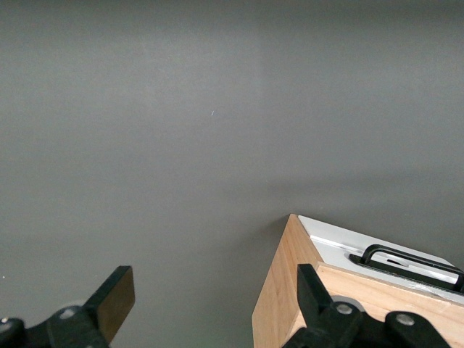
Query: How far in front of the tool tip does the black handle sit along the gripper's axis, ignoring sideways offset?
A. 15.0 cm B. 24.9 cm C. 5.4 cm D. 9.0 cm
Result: B.
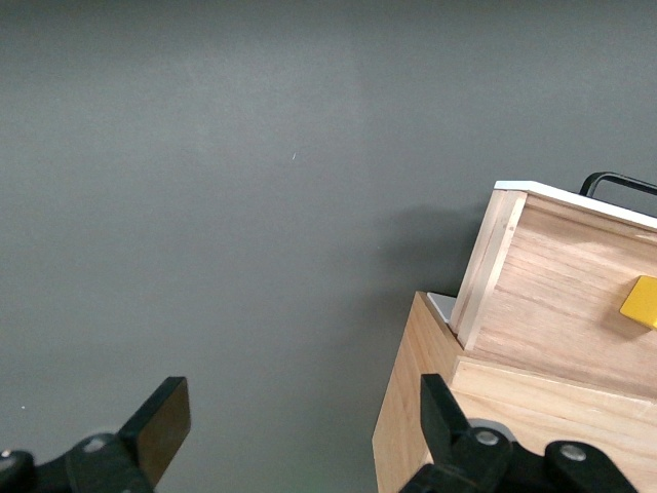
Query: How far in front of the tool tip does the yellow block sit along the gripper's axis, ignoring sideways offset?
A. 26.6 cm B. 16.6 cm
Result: A.
